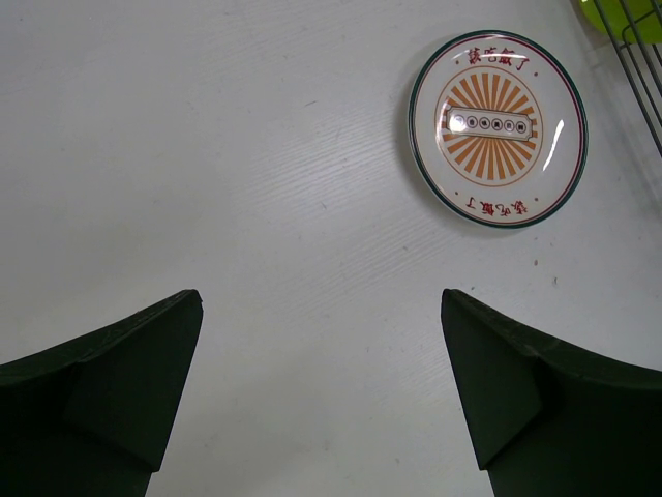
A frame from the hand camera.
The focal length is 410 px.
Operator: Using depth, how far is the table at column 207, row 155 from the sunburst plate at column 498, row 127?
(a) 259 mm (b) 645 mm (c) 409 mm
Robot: (a) 259 mm
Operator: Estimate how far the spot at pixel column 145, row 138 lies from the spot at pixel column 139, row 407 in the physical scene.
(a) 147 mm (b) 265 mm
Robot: (b) 265 mm
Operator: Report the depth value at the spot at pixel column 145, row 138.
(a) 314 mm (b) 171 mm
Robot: (a) 314 mm
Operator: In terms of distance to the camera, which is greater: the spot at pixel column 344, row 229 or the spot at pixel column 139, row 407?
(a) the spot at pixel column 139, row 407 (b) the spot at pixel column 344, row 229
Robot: (b) the spot at pixel column 344, row 229
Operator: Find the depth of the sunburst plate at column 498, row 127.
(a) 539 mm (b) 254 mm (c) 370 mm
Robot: (c) 370 mm
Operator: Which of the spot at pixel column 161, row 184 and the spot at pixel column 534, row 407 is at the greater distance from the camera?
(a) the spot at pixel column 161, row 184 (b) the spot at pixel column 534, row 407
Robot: (a) the spot at pixel column 161, row 184
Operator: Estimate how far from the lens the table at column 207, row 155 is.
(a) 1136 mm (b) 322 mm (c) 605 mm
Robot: (b) 322 mm
